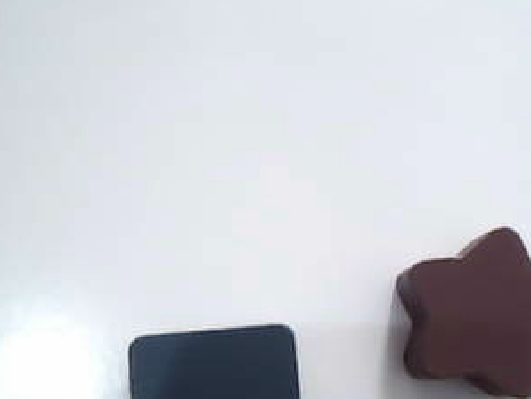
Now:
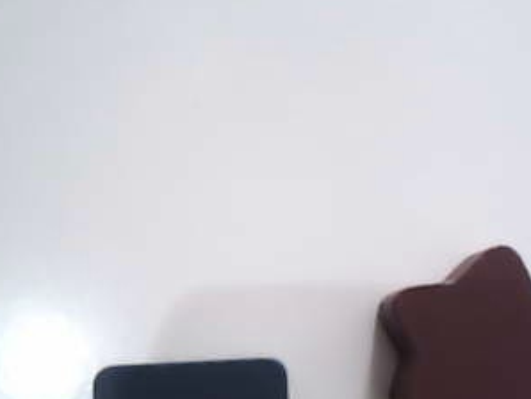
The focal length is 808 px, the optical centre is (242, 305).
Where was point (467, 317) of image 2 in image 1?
[474, 287]
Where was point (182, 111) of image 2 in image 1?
[230, 107]
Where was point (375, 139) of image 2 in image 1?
[396, 135]
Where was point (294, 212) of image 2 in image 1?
[325, 196]
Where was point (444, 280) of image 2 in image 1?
[455, 255]
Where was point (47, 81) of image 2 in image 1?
[115, 78]
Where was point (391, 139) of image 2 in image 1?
[410, 136]
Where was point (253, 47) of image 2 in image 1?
[293, 54]
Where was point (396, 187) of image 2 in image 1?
[414, 177]
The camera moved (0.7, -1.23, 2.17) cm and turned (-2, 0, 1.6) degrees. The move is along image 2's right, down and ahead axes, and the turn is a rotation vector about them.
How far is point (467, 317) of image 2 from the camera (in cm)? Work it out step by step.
Same point in image 1: (474, 287)
Lens distortion: small
Without the rotation = (474, 287) rotated by (2, 0, -1.6) degrees = (473, 252)
Parallax in y = 252 - 317 = -65 px
Pixels from centre = 252 - 305 = -53 px
Depth = (focal length * move down - pixels from centre * move ahead) / parallax = (808 * (-1.23) - (-53) * 2.17) / (-65) = (-993.84 - (-115.01)) / (-65) = -878.83 / (-65) = 13.5 cm
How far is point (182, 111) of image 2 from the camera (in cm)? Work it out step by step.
Same point in image 1: (230, 107)
Lens distortion: small
Without the rotation = (230, 107) rotated by (2, 0, -1.6) degrees = (224, 77)
Parallax in x = 224 - 182 = 42 px
Pixels from centre = 224 - 242 = -18 px
Depth = (focal length * move right - pixels from centre * move ahead) / parallax = (808 * 0.7 - (-18) * 2.17) / 42 = (565.6 - (-39.06)) / 42 = 604.66 / 42 = 14.4 cm
